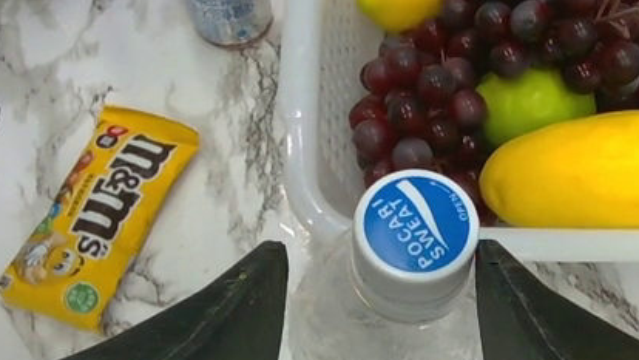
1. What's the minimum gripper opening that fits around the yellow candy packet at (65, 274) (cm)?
5.3
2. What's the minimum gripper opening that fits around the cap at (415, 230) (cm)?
2.7
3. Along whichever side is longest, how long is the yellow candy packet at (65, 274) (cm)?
12.3
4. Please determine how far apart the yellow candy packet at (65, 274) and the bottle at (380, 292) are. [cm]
24.4
